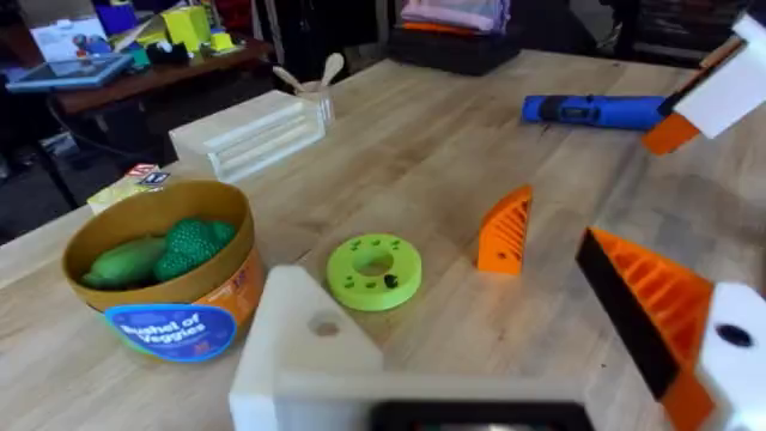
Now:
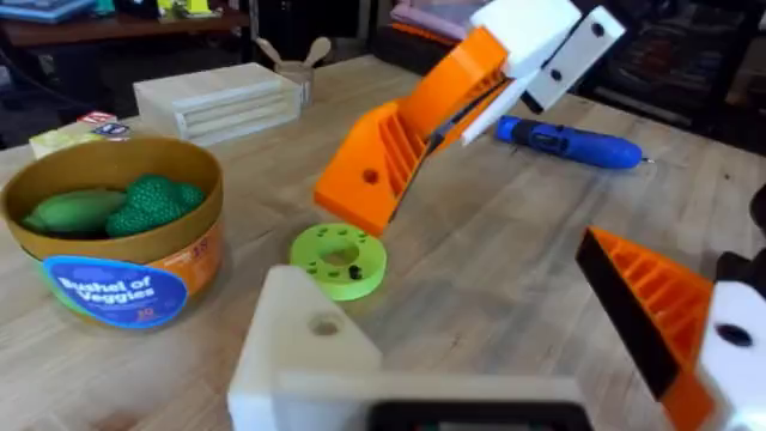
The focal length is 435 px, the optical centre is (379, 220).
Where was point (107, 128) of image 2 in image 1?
[150, 178]
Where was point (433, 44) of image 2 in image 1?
[447, 37]
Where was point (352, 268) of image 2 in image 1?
[387, 277]
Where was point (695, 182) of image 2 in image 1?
[752, 129]
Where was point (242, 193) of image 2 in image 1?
[278, 218]
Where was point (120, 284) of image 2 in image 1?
[172, 324]
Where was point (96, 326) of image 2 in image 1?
[161, 363]
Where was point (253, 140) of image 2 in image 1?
[283, 165]
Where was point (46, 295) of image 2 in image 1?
[116, 341]
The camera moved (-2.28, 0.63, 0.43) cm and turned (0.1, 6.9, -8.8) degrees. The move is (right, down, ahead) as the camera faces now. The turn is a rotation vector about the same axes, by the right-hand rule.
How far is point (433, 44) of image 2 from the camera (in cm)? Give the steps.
Same point in image 1: (447, 37)
Lens distortion: small
Corrected for the turn = (447, 37) rotated by (-0.1, -6.9, 8.8) degrees = (421, 49)
Disparity in x = 421 - 433 = -12 px
Pixels from centre = 421 - 379 = 42 px
Depth = (focal length * move right - pixels from centre * move ahead) / disparity = (435 * (-2.28) - 42 * 0.43) / (-12) = (-991.8 - 18.06) / (-12) = -1009.86 / (-12) = 84.2 cm
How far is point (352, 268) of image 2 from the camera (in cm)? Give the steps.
Same point in image 1: (387, 277)
Lens distortion: small
Corrected for the turn = (387, 277) rotated by (-0.1, -6.9, 8.8) degrees = (326, 275)
Disparity in x = 326 - 352 = -26 px
Pixels from centre = 326 - 379 = -53 px
Depth = (focal length * move right - pixels from centre * move ahead) / disparity = (435 * (-2.28) - (-53) * 0.43) / (-26) = (-991.8 - (-22.79)) / (-26) = -969.01 / (-26) = 37.3 cm
